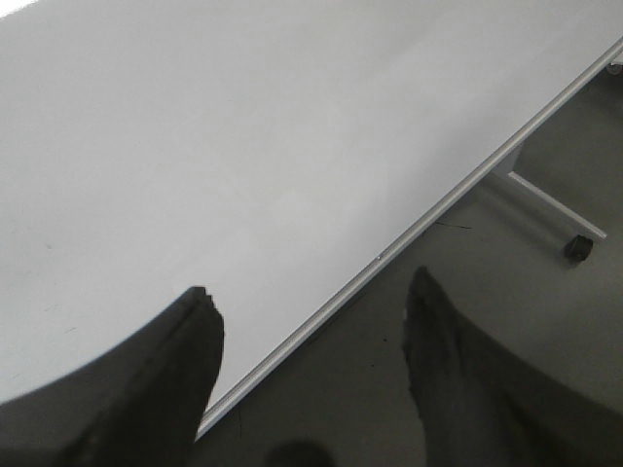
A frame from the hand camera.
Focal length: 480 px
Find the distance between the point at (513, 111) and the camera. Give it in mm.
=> Its depth is about 576 millimeters.
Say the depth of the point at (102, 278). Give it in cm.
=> About 36.7 centimeters from the camera.
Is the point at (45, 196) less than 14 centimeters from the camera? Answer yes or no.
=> No
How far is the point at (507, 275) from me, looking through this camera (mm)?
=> About 1117 millimeters.
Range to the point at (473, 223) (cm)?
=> 119.7 centimeters from the camera.
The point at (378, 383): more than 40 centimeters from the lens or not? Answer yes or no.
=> Yes
